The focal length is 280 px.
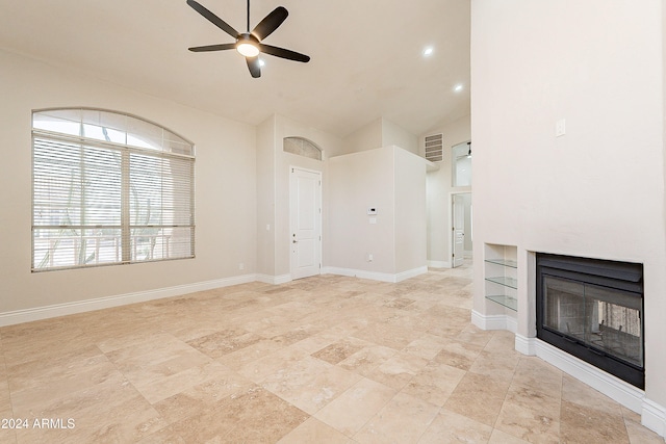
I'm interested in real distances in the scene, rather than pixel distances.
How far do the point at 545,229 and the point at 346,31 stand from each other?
3.83 metres

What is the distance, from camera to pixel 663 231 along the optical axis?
5.68 ft

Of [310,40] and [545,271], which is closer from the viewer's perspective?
[545,271]

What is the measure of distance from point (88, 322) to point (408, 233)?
588 centimetres

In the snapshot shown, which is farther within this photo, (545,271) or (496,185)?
(496,185)

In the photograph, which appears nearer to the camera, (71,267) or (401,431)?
(401,431)

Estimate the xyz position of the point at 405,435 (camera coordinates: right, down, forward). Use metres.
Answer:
(0.43, 1.27, 1.70)

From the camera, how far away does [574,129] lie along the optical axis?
7.43 feet

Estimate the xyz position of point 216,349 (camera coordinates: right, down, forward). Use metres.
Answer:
(-1.20, 1.32, 2.93)

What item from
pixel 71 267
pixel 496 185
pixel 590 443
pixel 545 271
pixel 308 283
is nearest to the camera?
pixel 590 443

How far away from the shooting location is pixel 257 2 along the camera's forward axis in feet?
11.8

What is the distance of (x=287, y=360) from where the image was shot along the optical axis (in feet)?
8.77

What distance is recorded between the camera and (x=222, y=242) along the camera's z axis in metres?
5.81

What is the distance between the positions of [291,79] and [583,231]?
479cm

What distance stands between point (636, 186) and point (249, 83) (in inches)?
205

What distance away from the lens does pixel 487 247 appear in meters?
3.39

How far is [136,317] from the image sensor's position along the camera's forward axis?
3967 millimetres

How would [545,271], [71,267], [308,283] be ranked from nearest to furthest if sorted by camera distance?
[545,271] < [71,267] < [308,283]

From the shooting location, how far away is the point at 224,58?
440cm

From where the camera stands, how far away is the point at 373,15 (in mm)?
4070

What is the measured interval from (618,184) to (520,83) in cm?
139

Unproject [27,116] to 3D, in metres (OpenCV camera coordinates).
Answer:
(-4.06, -1.40, 3.78)

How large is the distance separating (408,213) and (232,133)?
429cm
